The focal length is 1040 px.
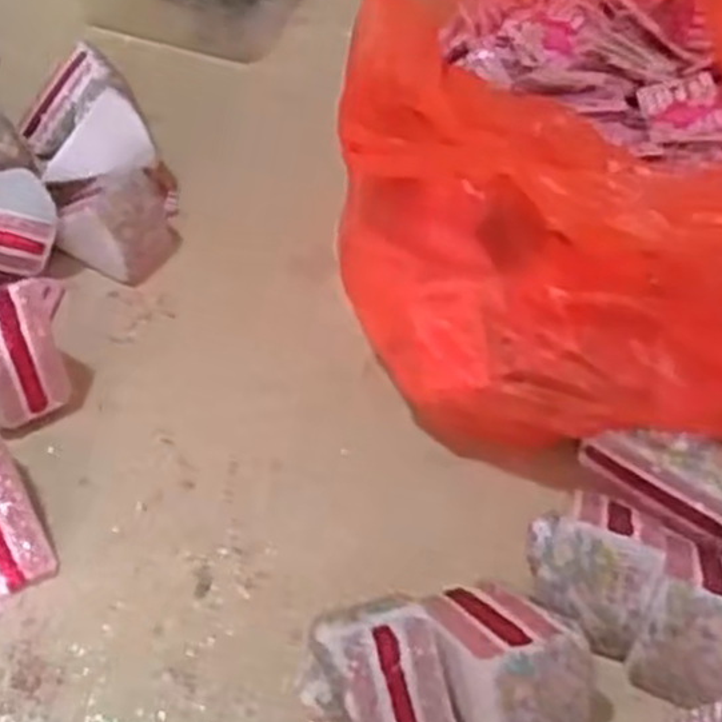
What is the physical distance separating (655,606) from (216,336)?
12.97 inches

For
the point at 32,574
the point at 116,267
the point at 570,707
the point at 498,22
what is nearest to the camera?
the point at 570,707

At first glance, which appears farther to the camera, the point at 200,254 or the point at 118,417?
the point at 200,254

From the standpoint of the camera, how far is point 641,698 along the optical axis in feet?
1.833

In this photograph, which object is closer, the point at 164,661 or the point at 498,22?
the point at 164,661

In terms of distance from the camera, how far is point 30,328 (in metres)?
0.621

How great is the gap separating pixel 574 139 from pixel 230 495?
0.924ft

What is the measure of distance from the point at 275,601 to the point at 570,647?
0.163m

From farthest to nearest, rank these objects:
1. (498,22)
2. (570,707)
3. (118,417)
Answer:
(498,22) → (118,417) → (570,707)

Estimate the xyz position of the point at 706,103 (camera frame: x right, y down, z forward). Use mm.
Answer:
(225, -170, 711)

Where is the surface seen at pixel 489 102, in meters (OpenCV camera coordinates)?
(0.074, -0.152, 0.616)

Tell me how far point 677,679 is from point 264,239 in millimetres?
410

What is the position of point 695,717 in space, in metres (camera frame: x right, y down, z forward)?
(0.159, 0.171, 0.533)

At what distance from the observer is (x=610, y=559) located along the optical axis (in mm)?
538

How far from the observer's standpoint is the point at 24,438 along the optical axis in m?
0.636

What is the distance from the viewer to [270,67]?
0.941m

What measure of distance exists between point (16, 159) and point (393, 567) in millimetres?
433

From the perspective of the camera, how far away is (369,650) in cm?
50.0

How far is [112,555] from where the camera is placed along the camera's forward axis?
1.940 ft

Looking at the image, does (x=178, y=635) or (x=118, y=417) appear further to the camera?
(x=118, y=417)

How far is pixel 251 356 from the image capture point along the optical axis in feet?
2.299

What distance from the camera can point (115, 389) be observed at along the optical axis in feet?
2.202

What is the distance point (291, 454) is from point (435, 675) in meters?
0.182
